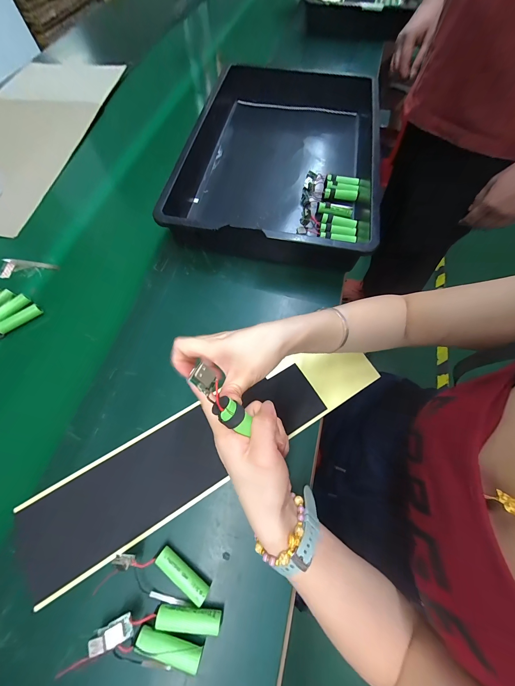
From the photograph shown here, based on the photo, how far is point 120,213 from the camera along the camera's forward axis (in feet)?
3.717

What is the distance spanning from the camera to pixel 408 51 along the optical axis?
544 mm

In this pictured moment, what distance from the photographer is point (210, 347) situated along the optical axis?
254 mm

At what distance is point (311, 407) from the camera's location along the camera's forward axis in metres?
0.367

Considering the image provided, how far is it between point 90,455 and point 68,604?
148 mm

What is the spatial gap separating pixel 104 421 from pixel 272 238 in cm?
36.4

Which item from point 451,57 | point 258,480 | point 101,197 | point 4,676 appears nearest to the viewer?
point 258,480

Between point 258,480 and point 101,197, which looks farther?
point 101,197

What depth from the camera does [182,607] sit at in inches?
10.68

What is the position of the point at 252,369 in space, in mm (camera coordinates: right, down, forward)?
(-5, 25, 249)

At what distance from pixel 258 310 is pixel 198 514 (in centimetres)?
30.2

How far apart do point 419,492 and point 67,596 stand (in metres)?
0.386

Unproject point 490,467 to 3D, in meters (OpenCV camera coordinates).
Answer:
(0.176, 0.095, 0.194)

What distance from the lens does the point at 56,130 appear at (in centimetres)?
77.7

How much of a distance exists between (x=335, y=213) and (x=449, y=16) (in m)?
0.309

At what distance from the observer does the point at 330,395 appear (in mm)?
369

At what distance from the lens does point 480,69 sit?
17.05 inches

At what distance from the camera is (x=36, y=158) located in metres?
0.800

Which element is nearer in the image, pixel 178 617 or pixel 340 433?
pixel 178 617

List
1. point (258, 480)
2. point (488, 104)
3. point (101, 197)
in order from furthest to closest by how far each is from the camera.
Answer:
1. point (101, 197)
2. point (488, 104)
3. point (258, 480)

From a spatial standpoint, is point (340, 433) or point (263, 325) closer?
point (263, 325)

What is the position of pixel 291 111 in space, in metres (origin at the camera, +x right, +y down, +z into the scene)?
(0.089, -0.606, 0.672)

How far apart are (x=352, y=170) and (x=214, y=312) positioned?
1.491ft
